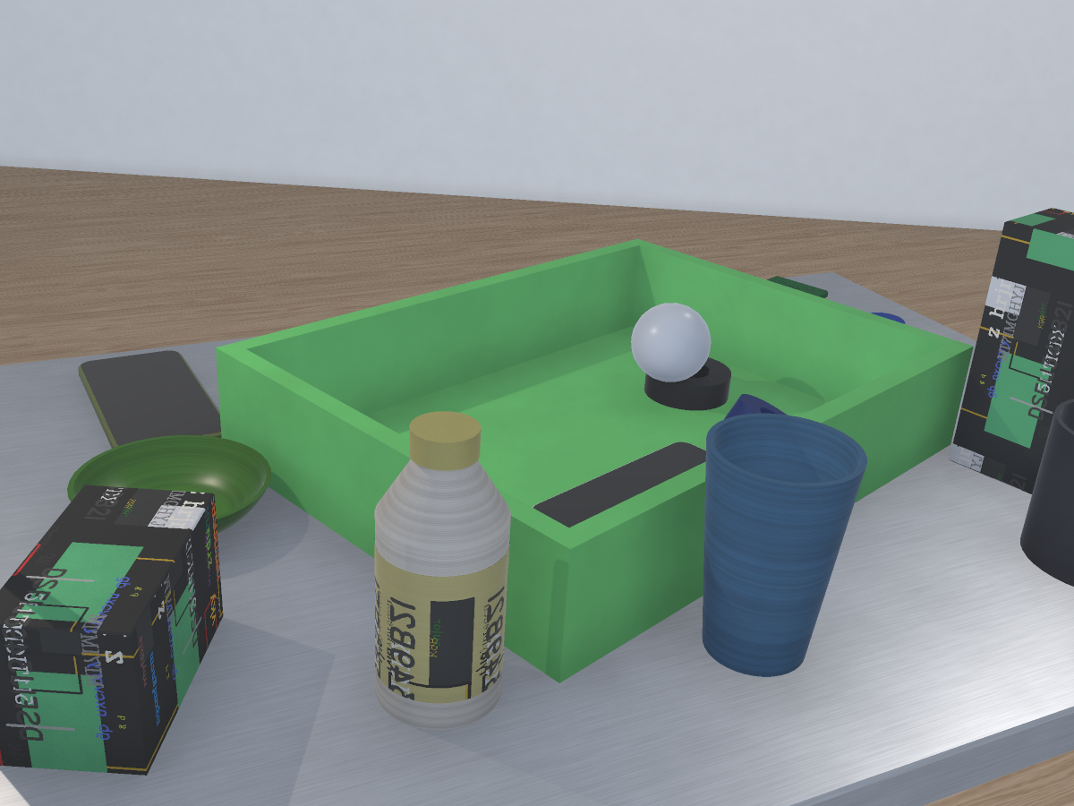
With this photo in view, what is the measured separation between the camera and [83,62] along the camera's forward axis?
3.85 metres

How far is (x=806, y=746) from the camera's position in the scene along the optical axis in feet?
1.69

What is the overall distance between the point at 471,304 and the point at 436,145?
3.21 metres

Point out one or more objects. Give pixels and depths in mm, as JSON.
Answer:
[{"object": "ball", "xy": [670, 342], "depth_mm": 793}, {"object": "cup", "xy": [772, 535], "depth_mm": 518}]

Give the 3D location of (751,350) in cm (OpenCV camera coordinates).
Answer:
(16.8, -4.1, 89.7)

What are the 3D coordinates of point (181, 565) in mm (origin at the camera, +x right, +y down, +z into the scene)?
(-157, 72, 504)

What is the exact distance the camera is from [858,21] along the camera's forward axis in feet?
12.17

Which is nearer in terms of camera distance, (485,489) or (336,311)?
(485,489)

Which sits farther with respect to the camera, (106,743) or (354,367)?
(354,367)

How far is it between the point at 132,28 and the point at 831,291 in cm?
334.5

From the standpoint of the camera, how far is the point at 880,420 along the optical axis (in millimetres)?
710

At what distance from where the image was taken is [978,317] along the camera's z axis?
313.8 cm

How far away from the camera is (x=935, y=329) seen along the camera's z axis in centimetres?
102.6

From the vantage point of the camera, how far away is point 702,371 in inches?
34.00

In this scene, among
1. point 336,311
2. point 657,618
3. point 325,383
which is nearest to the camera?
point 657,618

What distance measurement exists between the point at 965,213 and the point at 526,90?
1.57 metres

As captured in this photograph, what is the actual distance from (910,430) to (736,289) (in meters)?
0.20

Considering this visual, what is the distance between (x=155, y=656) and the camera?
47.7 centimetres
